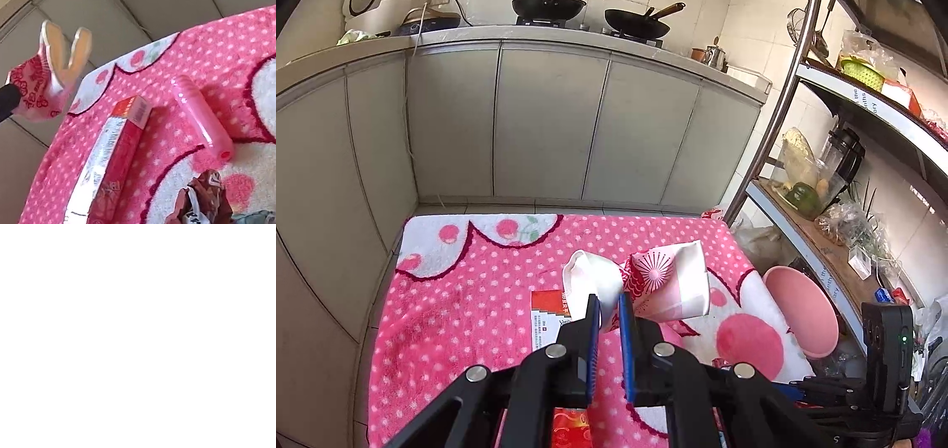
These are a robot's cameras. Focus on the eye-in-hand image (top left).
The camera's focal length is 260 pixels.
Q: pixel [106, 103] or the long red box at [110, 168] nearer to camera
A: The long red box at [110, 168] is the nearer one.
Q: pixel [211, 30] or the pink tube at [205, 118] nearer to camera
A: The pink tube at [205, 118] is the nearer one.
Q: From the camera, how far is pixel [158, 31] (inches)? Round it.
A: About 48 in from the camera.
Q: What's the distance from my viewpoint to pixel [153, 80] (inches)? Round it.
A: 14 in or so.
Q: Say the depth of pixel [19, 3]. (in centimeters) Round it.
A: Roughly 79 cm from the viewpoint.
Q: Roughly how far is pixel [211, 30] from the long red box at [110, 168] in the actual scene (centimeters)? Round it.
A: Best guess: 21 cm.
